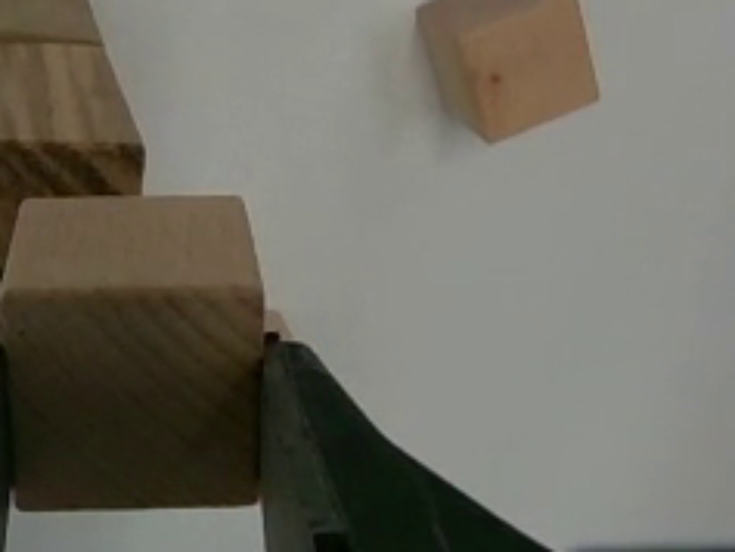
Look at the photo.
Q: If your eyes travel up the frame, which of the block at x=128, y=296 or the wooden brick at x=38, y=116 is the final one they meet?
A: The wooden brick.
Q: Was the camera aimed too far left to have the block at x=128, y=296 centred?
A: No.
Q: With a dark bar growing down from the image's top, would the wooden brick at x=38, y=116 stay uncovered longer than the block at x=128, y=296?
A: No.
